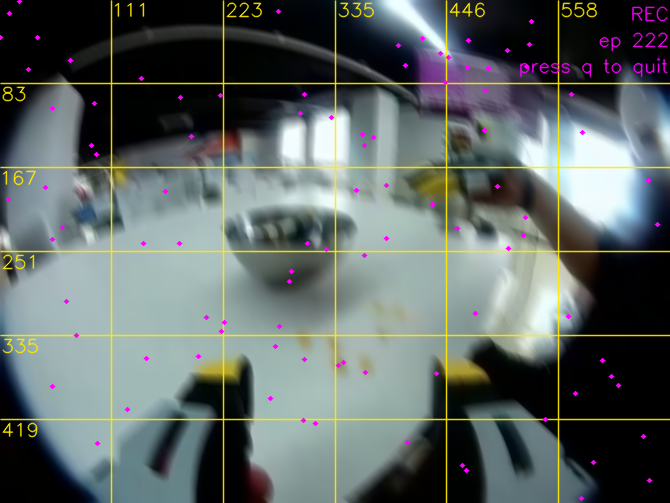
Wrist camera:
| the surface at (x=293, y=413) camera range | 14.6 cm |
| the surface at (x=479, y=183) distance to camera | 22.9 cm |
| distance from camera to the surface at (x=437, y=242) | 54.0 cm |
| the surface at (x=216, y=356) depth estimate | 19.0 cm |
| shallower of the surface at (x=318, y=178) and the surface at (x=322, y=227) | the surface at (x=322, y=227) |
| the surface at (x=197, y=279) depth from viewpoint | 32.7 cm |
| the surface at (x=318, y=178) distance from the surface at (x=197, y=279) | 268.8 cm |
